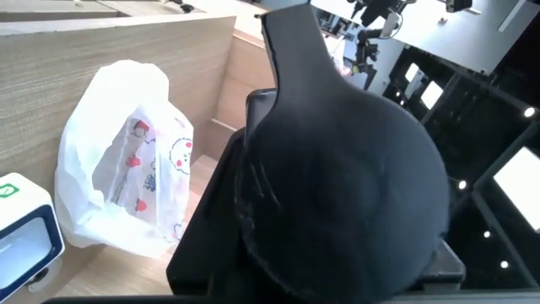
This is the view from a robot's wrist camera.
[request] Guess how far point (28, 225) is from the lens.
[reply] 30.1 centimetres.
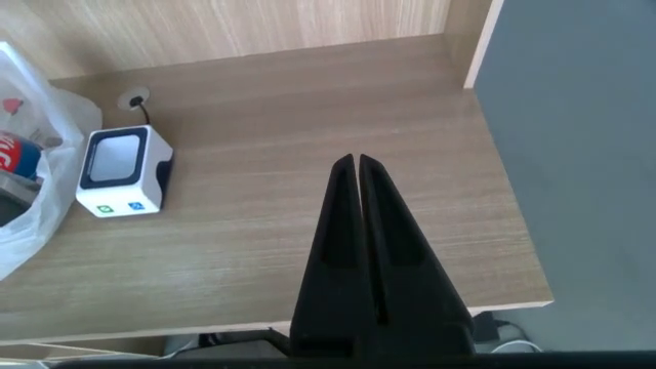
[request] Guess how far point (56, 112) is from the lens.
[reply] 48.5 centimetres.
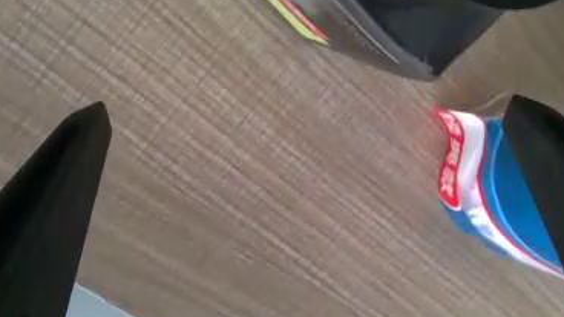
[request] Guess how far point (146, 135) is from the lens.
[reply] 19.0 centimetres.
